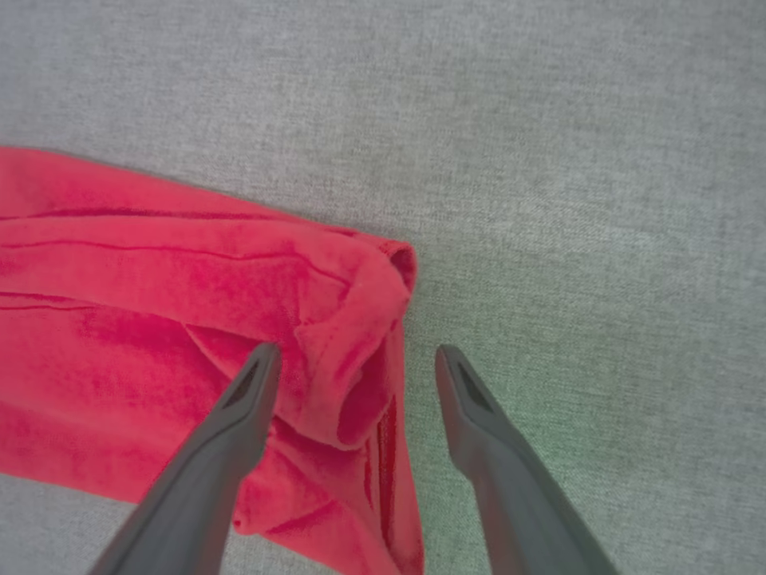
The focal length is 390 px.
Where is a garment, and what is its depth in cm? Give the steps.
Location: (80, 319)
Endpoints: (95, 493), (177, 184)
Span in pixels = sqrt((177 - 95)^2 + (493 - 184)^2) = 320 px
Real span ≈ 11.4 cm
Distance = focal length * real span / span in pixels = 390 * 11.4 / 320 = 13.9 cm
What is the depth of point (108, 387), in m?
0.127
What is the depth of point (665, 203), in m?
0.125
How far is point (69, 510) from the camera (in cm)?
15.6
